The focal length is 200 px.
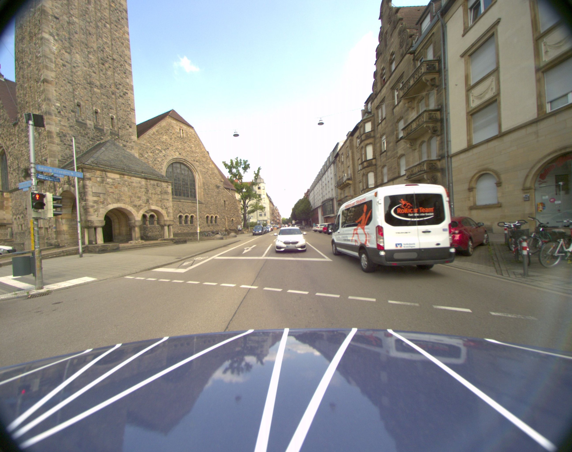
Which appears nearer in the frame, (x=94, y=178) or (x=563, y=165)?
(x=563, y=165)

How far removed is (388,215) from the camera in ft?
15.1

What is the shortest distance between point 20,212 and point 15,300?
24.4 meters

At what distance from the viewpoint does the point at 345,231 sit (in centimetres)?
872

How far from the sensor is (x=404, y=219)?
437 centimetres

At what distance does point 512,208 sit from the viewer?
407 inches

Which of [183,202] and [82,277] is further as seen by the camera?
[183,202]

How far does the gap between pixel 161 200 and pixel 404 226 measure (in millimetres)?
22264

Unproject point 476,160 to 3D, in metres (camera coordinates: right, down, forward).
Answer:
(11.45, -4.08, 12.14)

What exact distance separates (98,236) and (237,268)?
14668 mm

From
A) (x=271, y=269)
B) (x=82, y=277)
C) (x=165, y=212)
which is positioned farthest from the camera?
(x=165, y=212)

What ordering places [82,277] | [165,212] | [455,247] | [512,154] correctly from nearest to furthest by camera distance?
[455,247]
[82,277]
[512,154]
[165,212]

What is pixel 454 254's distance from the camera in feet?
14.0

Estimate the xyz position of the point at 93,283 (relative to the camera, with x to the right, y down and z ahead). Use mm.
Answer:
(-7381, 2079, 7648)

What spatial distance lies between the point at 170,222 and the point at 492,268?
2389 cm

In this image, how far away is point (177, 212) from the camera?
2977 centimetres

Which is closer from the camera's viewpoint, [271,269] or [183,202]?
[271,269]

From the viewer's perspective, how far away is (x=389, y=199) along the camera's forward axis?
4.56 m

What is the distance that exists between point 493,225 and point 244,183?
59425mm

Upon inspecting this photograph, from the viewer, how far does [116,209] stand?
1756 cm

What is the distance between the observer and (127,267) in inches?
392

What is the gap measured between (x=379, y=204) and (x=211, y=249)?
1384 centimetres

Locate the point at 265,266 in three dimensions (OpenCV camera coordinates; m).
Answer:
(-0.93, 1.62, 8.50)
